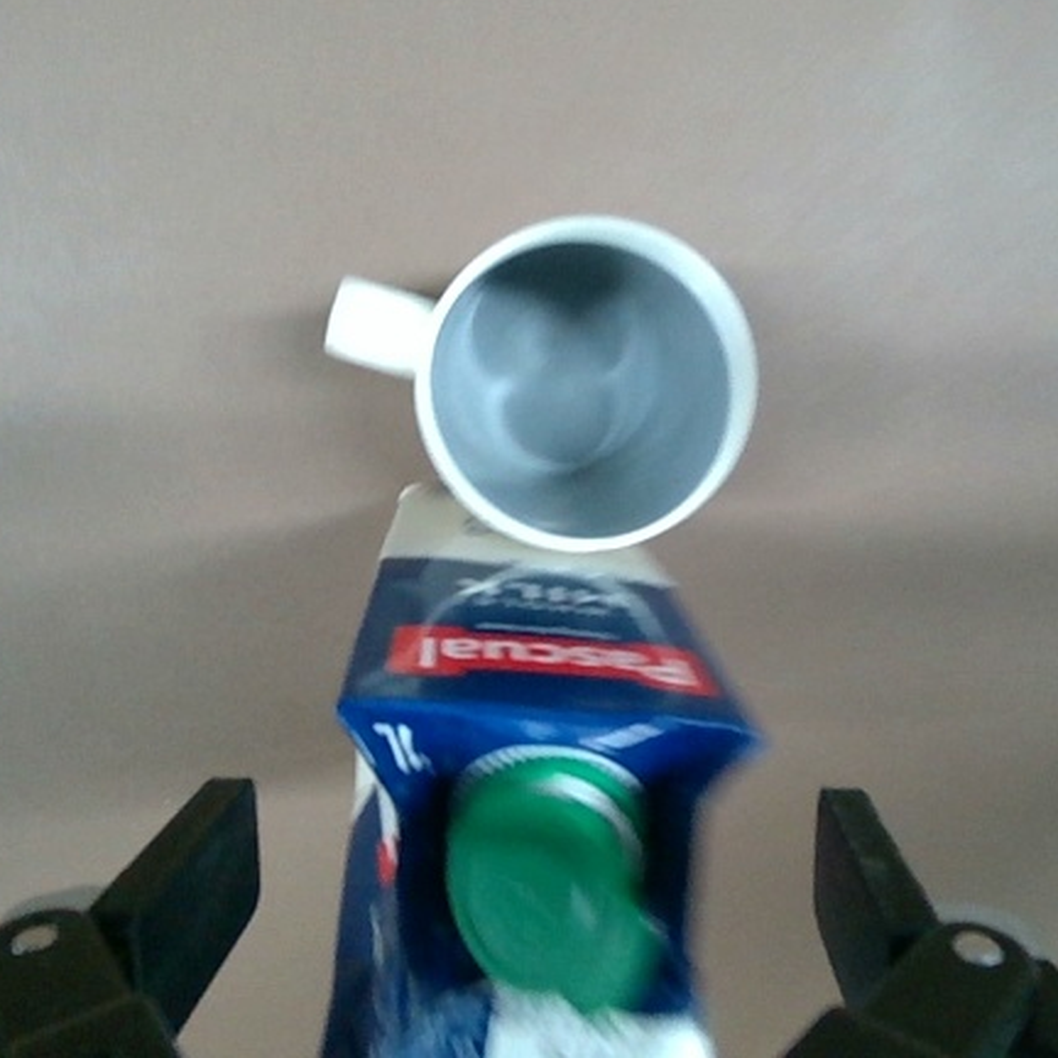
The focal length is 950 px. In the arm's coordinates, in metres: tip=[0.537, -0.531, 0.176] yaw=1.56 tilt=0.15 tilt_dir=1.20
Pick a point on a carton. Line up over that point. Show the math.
Carton: at (540, 875)
Where the gripper would land: (538, 839)
Gap right in the picture ~ -0.001 m
Gap up in the picture ~ 0.001 m
Picture right, in the arm's axes = (cos(yaw), sin(yaw)) = (cos(1.56), sin(1.56)) = (0.011, 1.000)
Picture up, in the arm's axes = (-sin(yaw), cos(yaw)) = (-1.000, 0.011)
Move = gap right * picture right + gap up * picture up = -0.001 * (0.011, 1.000) + 0.001 * (-1.000, 0.011) = (-0.001, -0.001) m
New position = tip + move = (0.537, -0.531) + (-0.001, -0.001) = (0.536, -0.532) m
Length of the move = sqrt((-0.001)**2 + (-0.001)**2) = 0.001 m
Lined up to begin with (within 0.02 m)? 0.001 < 0.02, so yes
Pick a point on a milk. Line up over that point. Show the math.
Milk: at (544, 814)
Where the gripper would land: (538, 839)
Gap right in the picture ~ 0.000 m
Gap up in the picture ~ 0.010 m
Picture right, in the arm's axes = (cos(yaw), sin(yaw)) = (cos(1.56), sin(1.56)) = (0.011, 1.000)
Picture up, in the arm's axes = (-sin(yaw), cos(yaw)) = (-1.000, 0.011)
Move = gap right * picture right + gap up * picture up = 0.000 * (0.011, 1.000) + 0.010 * (-1.000, 0.011) = (-0.010, 0.000) m
New position = tip + move = (0.537, -0.531) + (-0.010, 0.000) = (0.527, -0.531) m
Length of the move = sqrt((-0.010)**2 + 0.000**2) = 0.010 m
Lined up to begin with (within 0.02 m)? 0.010 < 0.02, so yes
